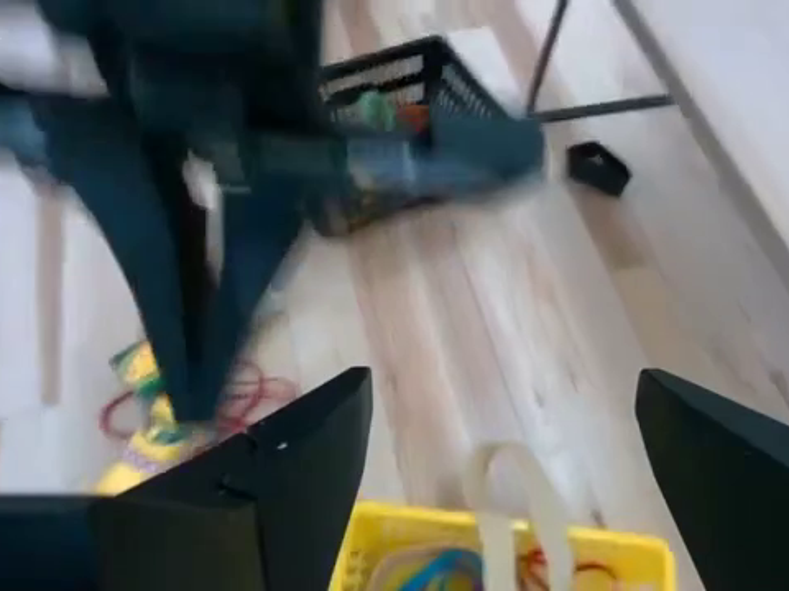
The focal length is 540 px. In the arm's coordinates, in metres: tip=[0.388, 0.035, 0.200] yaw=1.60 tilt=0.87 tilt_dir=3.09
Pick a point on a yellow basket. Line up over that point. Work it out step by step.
Yellow basket: pixel (392, 527)
Where the gripper would land: (440, 517)
Error right in the image ≈ -0.025 m
Error up in the image ≈ -0.009 m
Image right, in the arm's axes = (cos(yaw), sin(yaw)) = (cos(1.60), sin(1.60)) = (-0.029, 1.000)
Image up, in the arm's axes = (-sin(yaw), cos(yaw)) = (-1.000, -0.029)
Move = error right * image right + error up * image up = -0.025 * (-0.029, 1.000) + (-0.009) * (-1.000, -0.029) = (0.010, -0.025) m
Goal = tip + move = (0.388, 0.035) + (0.010, -0.025) = (0.398, 0.010) m
Length of the move = sqrt(0.010^2 + (-0.025)^2) = 0.027 m
Lined up to begin with (within 0.02 m)? 0.027 >= 0.02, so no
